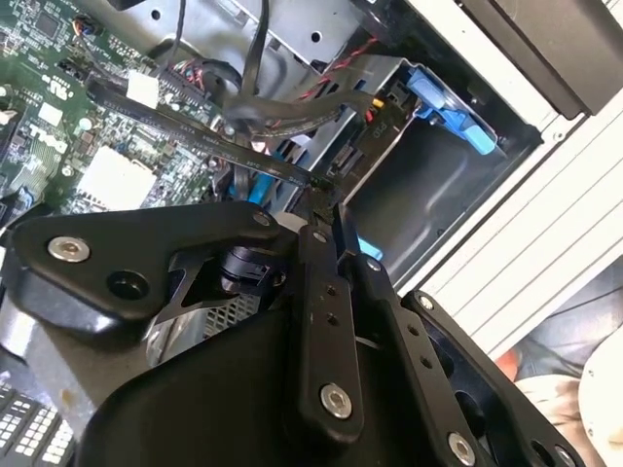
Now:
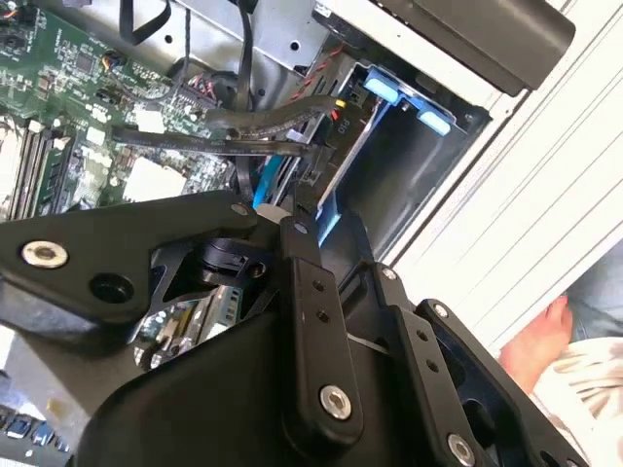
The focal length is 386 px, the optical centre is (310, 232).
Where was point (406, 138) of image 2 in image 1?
[416, 157]
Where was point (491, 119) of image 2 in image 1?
[541, 141]
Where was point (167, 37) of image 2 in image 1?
[155, 12]
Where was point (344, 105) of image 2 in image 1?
[382, 106]
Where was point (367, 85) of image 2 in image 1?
[413, 85]
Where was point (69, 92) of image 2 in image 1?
[22, 57]
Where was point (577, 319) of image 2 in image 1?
[527, 355]
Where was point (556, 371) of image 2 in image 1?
hidden
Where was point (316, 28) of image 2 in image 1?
[343, 21]
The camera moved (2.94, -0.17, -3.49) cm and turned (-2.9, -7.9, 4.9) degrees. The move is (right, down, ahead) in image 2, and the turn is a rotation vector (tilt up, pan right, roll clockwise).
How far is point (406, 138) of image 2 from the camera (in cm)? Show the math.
Match in image 1: (416, 157)
Lens distortion: small
Without the rotation = (416, 157) rotated by (2.9, 7.9, -4.9) degrees = (469, 121)
Parallax in x = 469 - 406 = 63 px
Pixels from centre = 469 - 310 = 159 px
Depth = (focal length · move right - pixels from centre · move ahead) / parallax = (386 · 2.94 - 159 · (-3.49)) / 63 = (1134.84 - (-554.91)) / 63 = 1689.75 / 63 = 26.8 cm
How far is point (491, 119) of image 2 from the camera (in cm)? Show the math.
Match in image 1: (541, 141)
Lens distortion: small
Without the rotation = (541, 141) rotated by (2.9, 7.9, -4.9) degrees = (614, 86)
Parallax in x = 614 - 491 = 123 px
Pixels from centre = 614 - 310 = 304 px
Depth = (focal length · move right - pixels from centre · move ahead) / parallax = (386 · 2.94 - 304 · (-3.49)) / 123 = (1134.84 - (-1060.96)) / 123 = 2195.8 / 123 = 17.9 cm
